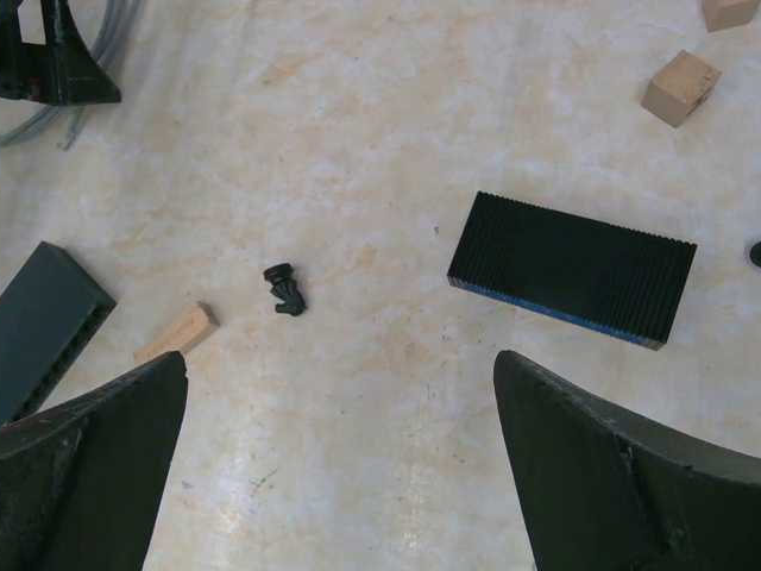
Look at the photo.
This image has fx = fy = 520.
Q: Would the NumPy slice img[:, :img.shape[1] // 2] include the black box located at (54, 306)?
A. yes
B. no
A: A
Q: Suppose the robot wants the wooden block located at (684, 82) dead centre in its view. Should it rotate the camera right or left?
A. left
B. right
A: B
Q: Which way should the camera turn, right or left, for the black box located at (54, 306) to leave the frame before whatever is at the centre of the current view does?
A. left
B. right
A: B
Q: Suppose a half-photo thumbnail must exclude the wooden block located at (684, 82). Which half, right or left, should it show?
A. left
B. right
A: A
